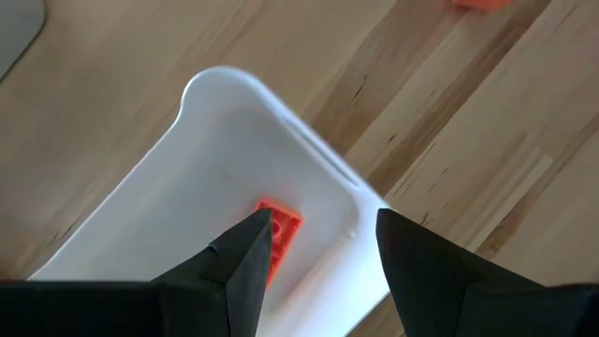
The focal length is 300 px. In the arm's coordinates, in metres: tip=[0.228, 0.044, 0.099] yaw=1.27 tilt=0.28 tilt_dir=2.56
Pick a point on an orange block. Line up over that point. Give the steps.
Orange block: at (279, 233)
Spot straight below the gripper: (303, 185)
Gap right in the image: about -0.018 m
Gap up in the image: about -0.031 m
Image right, in the arm's axes = (cos(yaw), sin(yaw)) = (cos(1.27), sin(1.27)) = (0.296, 0.955)
Image up, in the arm's axes = (-sin(yaw), cos(yaw)) = (-0.955, 0.296)
Move = gap right * image right + gap up * image up = -0.018 * (0.296, 0.955) + (-0.031) * (-0.955, 0.296) = (0.024, -0.026) m
Target = tip + move = (0.228, 0.044) + (0.024, -0.026) = (0.252, 0.018) m
Distance to move = sqrt(0.024^2 + (-0.026)^2) = 0.035 m
Lined up already (within 0.02 m)? 0.035 >= 0.02, so no
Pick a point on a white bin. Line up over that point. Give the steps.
White bin: at (187, 215)
Spot straight below the gripper: (303, 185)
Gap right in the image: about -0.085 m
Gap up in the image: about -0.021 m
Image right, in the arm's axes = (cos(yaw), sin(yaw)) = (cos(1.27), sin(1.27)) = (0.296, 0.955)
Image up, in the arm's axes = (-sin(yaw), cos(yaw)) = (-0.955, 0.296)
Move = gap right * image right + gap up * image up = -0.085 * (0.296, 0.955) + (-0.021) * (-0.955, 0.296) = (-0.005, -0.087) m
Target = tip + move = (0.228, 0.044) + (-0.005, -0.087) = (0.223, -0.043) m
Distance to move = sqrt((-0.005)^2 + (-0.087)^2) = 0.087 m
Lined up already (within 0.02 m)? 0.087 >= 0.02, so no
